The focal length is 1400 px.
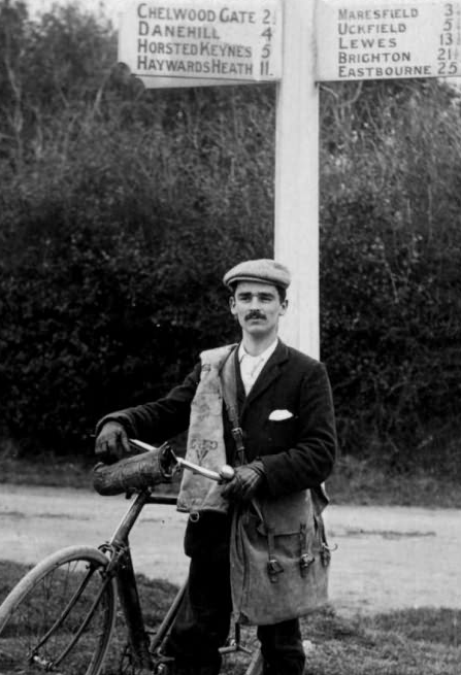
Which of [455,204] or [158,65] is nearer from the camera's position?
[158,65]

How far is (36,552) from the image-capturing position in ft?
30.1

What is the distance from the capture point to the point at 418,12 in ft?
18.6

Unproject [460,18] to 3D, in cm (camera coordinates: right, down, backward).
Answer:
(92, -128, -566)

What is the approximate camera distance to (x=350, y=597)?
25.6ft

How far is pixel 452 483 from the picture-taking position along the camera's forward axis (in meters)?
13.0

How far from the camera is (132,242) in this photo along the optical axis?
1413 centimetres

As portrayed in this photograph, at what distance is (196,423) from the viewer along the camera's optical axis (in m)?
4.69

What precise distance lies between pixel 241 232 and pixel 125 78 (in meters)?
10.5

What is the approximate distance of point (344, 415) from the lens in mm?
13404

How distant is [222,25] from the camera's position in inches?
227

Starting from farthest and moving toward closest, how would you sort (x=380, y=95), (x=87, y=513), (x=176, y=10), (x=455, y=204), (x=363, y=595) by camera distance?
1. (x=380, y=95)
2. (x=455, y=204)
3. (x=87, y=513)
4. (x=363, y=595)
5. (x=176, y=10)

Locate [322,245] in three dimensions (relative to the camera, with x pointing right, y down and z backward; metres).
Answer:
(0.87, -0.87, -13.35)

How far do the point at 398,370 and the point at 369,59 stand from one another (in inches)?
301

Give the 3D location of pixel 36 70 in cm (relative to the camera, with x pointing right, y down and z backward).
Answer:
(-335, -462, -2429)

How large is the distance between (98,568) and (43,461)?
10131 millimetres

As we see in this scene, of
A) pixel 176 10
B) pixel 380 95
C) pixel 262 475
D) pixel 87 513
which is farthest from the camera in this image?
pixel 380 95

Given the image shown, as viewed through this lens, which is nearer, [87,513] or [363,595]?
[363,595]

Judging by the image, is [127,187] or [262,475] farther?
[127,187]

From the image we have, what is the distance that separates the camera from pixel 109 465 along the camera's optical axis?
15.6ft

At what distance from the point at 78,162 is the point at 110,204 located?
84cm

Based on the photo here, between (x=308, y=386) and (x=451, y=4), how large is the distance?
1.92 metres

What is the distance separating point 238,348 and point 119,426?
52 cm
